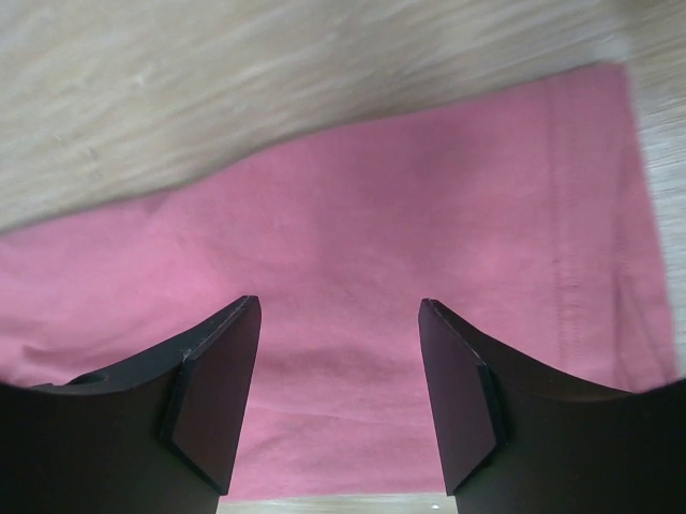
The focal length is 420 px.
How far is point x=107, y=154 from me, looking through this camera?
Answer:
approx. 0.236 meters
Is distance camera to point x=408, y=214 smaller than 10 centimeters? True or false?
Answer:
false
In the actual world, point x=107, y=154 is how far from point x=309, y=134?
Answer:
approx. 0.123 meters
